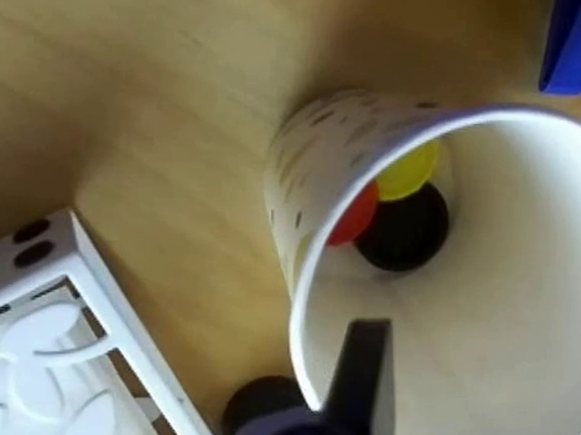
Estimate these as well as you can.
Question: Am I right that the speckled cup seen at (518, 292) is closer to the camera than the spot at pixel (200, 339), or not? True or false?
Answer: true

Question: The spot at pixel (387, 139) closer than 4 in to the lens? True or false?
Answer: false

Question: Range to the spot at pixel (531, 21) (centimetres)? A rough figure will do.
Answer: 30 cm or so.

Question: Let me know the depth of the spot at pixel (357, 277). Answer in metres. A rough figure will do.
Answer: The camera is 0.29 m from the spot at pixel (357, 277).

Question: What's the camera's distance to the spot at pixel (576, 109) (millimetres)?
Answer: I'd estimate 309 mm.

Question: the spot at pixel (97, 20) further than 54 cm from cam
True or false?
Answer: false

